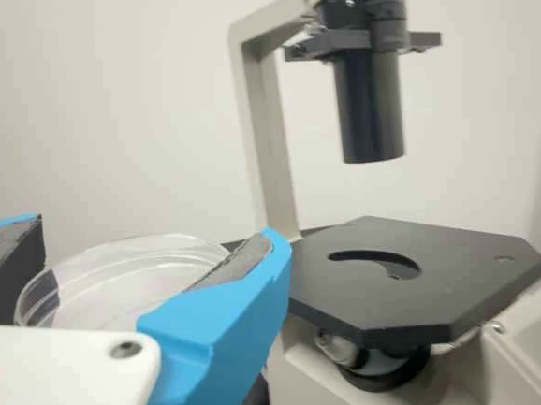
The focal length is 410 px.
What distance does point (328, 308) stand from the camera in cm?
25.2

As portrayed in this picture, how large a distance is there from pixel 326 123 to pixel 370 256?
2.120ft

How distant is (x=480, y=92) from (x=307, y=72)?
36.8cm

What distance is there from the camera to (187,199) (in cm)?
104.4

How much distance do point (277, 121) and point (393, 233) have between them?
0.157 metres

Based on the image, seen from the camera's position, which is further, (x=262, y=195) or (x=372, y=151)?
(x=262, y=195)

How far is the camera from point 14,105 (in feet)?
3.313

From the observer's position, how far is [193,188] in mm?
1034

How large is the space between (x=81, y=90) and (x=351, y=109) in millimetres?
894

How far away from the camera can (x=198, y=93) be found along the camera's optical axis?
3.168 ft

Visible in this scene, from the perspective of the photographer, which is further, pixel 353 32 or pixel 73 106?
pixel 73 106

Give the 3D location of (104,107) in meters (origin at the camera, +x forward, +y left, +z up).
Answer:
(0.995, 0.401, 0.231)

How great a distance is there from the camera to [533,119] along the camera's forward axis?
85.6cm

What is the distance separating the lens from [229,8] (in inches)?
35.84

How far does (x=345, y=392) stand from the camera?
31.6 cm

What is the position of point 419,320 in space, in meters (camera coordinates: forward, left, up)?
(0.226, -0.082, -0.065)

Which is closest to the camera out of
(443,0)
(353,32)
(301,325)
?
(353,32)

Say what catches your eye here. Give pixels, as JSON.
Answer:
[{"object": "petri dish", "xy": [116, 281]}]
